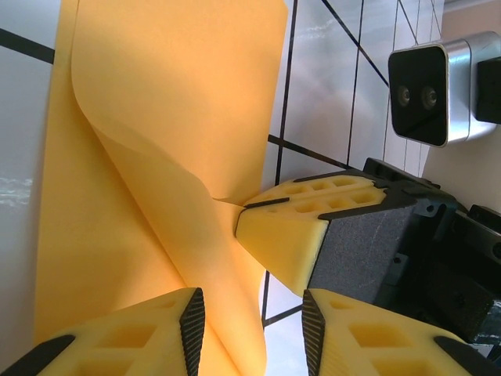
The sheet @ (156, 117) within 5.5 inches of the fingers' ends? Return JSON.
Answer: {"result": true}
